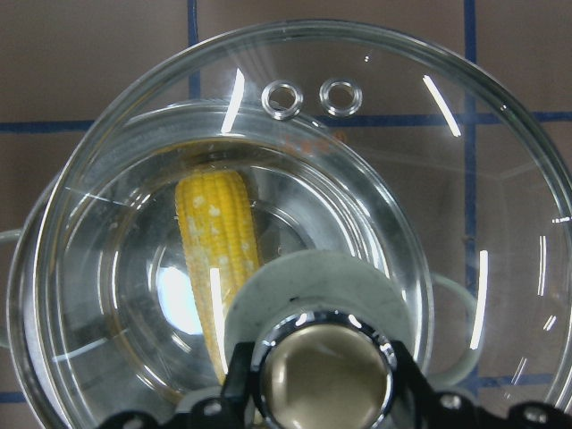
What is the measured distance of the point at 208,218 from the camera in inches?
10.65

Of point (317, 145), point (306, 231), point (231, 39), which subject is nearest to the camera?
point (231, 39)

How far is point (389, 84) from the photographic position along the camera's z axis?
0.360 m

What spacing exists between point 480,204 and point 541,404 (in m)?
0.290

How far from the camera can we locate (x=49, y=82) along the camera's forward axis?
1.162 feet

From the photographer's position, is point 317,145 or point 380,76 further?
point 380,76

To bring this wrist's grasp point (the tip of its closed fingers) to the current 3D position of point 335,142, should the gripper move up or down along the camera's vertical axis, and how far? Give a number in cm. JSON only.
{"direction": "up", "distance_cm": 10.0}

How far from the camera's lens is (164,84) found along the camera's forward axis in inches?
7.54

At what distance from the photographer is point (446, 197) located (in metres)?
0.368

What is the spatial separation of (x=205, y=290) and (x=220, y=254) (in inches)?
1.10

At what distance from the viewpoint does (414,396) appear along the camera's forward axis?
11.9 centimetres

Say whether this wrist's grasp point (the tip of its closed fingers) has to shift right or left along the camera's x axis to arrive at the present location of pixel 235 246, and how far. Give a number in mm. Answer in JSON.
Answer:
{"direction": "left", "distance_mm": 48}

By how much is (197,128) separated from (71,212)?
75mm

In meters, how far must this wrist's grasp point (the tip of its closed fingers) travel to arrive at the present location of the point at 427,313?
0.116

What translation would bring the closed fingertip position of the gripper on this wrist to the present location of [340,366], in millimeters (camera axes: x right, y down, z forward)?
(5, -12, -31)

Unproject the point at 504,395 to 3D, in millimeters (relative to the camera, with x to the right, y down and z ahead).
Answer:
(195, 168, 376)

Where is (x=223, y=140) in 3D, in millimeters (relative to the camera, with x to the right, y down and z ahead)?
(-37, -39, 229)

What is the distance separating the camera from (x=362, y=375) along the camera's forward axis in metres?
0.128

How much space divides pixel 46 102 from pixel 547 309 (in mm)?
481

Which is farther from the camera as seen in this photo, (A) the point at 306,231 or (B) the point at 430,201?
(B) the point at 430,201

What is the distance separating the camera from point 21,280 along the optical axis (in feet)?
0.653

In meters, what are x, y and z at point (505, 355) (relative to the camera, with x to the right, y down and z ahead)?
(0.195, 0.131, 0.375)

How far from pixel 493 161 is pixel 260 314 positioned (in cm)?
30.0

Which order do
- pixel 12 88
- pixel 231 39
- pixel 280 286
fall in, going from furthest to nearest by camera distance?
pixel 12 88
pixel 231 39
pixel 280 286

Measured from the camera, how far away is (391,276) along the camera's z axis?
0.254 metres

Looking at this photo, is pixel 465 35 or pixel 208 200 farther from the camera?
pixel 465 35

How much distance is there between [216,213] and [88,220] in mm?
81
